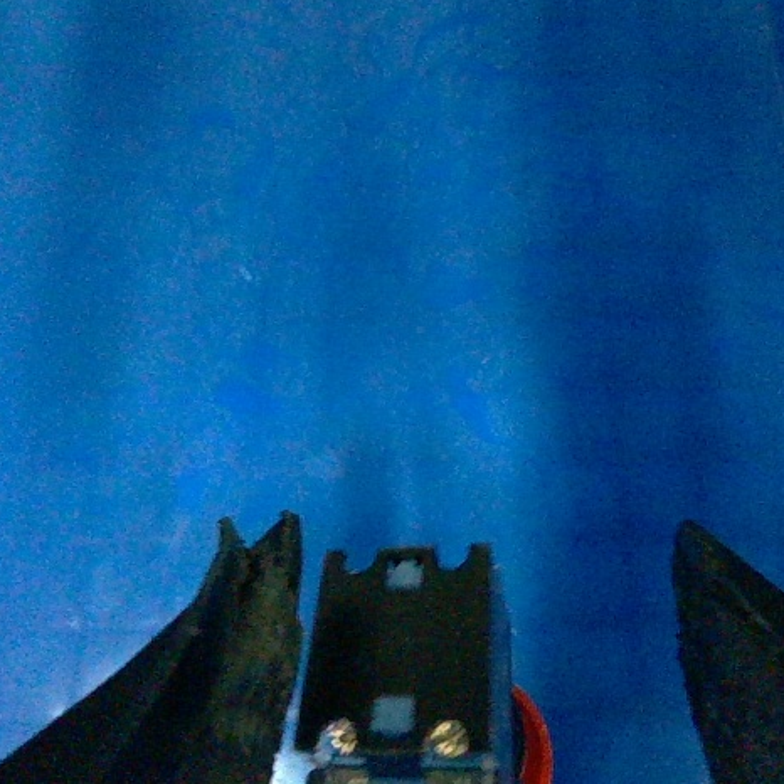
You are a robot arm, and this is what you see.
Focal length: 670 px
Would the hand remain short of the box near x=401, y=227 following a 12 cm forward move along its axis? Yes.
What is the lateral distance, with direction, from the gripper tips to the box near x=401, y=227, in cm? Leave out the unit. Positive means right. -2.1
